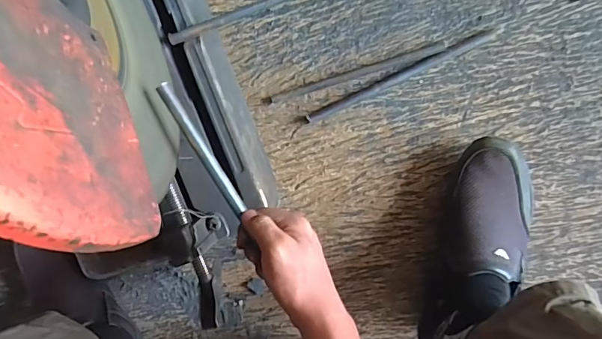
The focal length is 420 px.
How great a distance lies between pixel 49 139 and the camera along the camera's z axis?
0.205m

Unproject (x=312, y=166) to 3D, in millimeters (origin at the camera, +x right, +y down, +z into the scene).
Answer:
(15, -4, 560)

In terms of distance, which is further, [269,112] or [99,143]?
[269,112]

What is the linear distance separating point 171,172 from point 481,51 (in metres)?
0.393

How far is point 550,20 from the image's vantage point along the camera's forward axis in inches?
19.96

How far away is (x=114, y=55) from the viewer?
1.135 ft

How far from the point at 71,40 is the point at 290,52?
332mm

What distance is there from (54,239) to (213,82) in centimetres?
31.8

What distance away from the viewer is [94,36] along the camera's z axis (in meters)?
0.267

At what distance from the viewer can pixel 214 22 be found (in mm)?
474

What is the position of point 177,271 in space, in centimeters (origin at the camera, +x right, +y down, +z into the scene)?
(-17.2, 14.1, 59.0)

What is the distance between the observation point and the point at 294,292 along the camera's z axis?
1.091ft

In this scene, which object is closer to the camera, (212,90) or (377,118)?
(212,90)

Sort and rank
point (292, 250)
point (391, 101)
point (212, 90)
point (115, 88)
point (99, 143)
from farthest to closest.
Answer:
1. point (391, 101)
2. point (212, 90)
3. point (292, 250)
4. point (115, 88)
5. point (99, 143)

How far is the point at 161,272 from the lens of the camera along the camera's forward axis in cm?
59.1

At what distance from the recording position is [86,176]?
0.222m

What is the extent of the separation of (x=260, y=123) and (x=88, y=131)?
33.4 centimetres

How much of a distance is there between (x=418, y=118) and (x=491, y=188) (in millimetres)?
123

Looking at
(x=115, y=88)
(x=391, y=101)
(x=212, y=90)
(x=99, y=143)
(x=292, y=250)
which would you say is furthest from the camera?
(x=391, y=101)

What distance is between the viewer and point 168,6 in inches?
18.88

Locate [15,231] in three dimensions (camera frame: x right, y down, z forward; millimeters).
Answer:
(-123, 27, 183)

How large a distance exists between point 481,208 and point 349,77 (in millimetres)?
223

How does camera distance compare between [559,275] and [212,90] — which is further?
[559,275]
